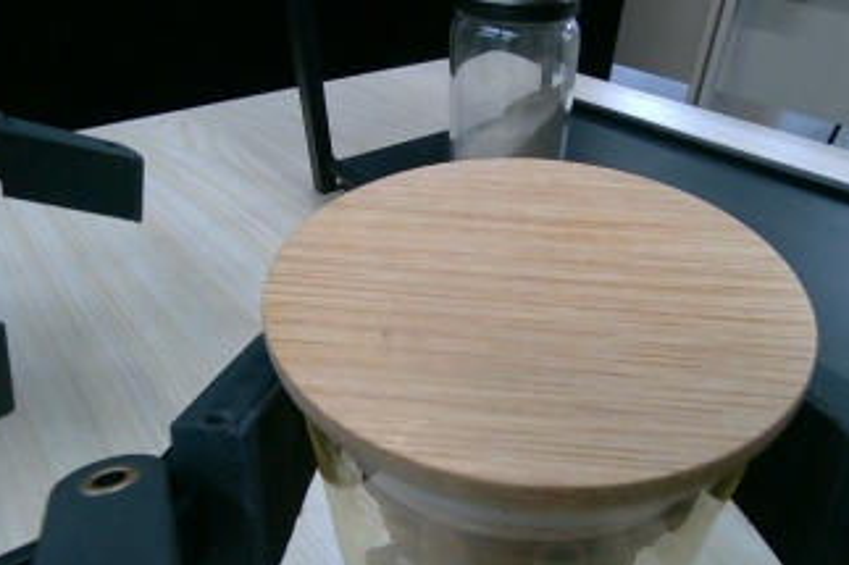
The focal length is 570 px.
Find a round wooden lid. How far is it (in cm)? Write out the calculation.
Position in the image: (540, 321)
Edge pixels: (266, 335), (813, 335)
Span in pixels = 813 − 266 = 547 px
True span ≈ 6.2 cm
Distance = focal length × true span / span in pixels = 570 × 6.2 / 547 = 6.5 cm
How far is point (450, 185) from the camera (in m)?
0.091
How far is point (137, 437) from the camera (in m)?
0.175
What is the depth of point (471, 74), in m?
0.239
